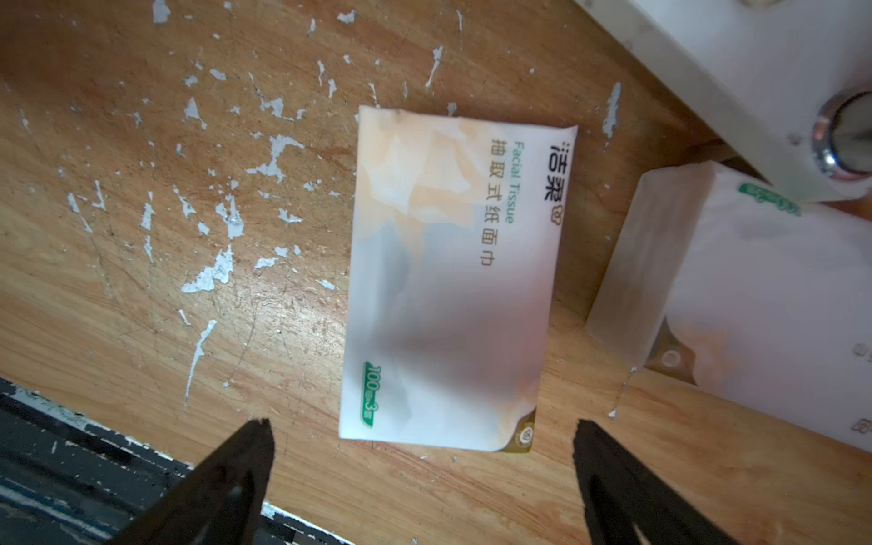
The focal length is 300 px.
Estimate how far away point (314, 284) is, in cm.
18.2
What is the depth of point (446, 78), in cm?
17.2
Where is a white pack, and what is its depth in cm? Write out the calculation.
Position in the image: (461, 194)
Edges: (436, 445), (468, 119)
Size in pixels = √((468 - 436)² + (445 - 119)²) = 328 px
Physical size ≈ 13.1 cm
Depth = focal length × physical size / size in pixels = 300 × 13.1 / 328 = 12.0 cm
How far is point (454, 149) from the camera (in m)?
0.123
